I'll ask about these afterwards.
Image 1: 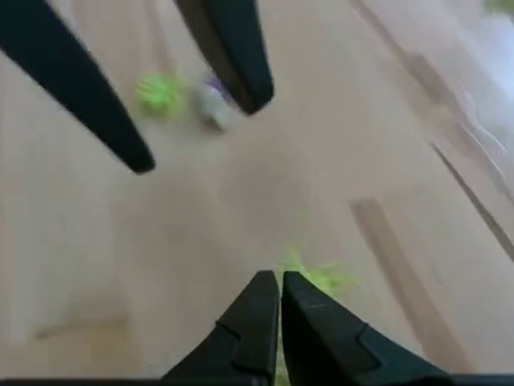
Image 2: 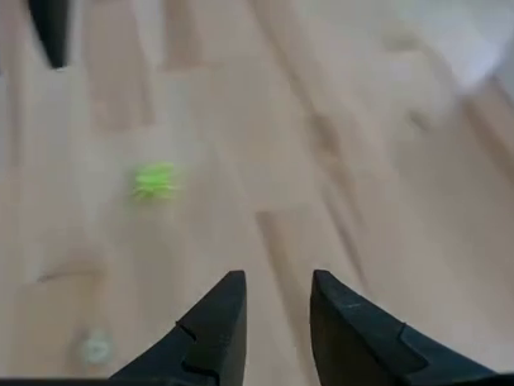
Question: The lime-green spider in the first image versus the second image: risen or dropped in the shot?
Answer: risen

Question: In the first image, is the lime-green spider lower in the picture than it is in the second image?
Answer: no

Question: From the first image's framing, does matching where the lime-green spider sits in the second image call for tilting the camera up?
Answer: yes

